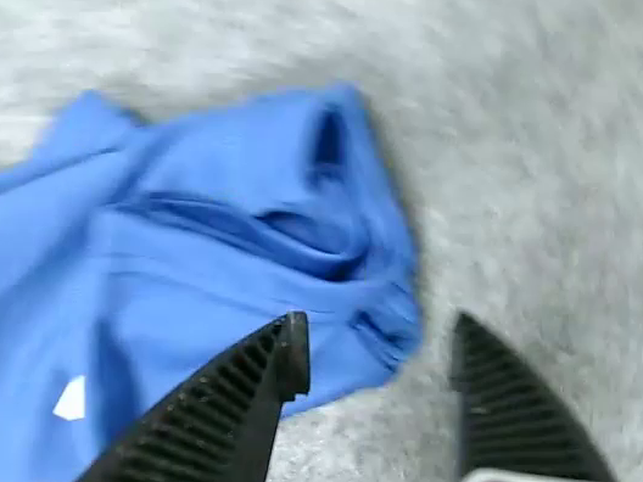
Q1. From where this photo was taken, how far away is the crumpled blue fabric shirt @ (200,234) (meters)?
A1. 0.203 m

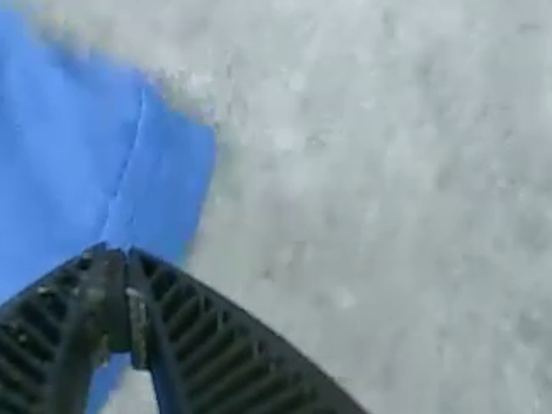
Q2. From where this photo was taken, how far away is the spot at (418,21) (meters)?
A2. 0.194 m

